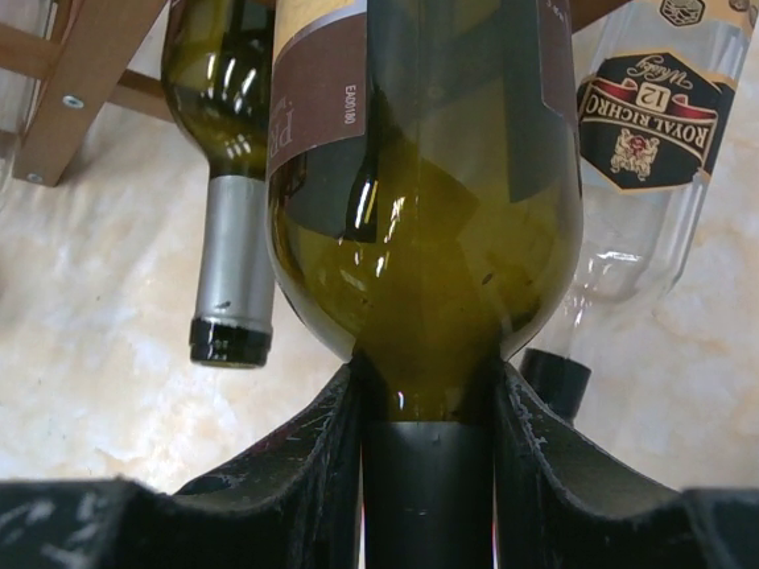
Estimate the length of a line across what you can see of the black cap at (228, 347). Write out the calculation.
Real span ≈ 2.7 cm
Opposite edges: (189, 339), (267, 355)
Span in the image = √((267 - 189)² + (355 - 339)²) = 80 px
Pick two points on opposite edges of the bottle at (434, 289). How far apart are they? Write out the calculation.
Real span ≈ 5.9 cm
Opposite edges: (283, 289), (564, 289)
Span in the image = 564 - 283 = 281 px
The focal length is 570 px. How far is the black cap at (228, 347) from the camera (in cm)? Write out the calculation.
Distance = focal length · real span / span in the image = 570 · 2.7 / 80 = 19.2 cm
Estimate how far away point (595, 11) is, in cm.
17.3
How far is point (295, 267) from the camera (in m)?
0.115
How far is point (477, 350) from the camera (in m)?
0.113
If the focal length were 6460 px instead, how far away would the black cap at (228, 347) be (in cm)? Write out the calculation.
Distance = focal length · real span / span in the image = 6460 · 2.7 / 80 = 218.0 cm
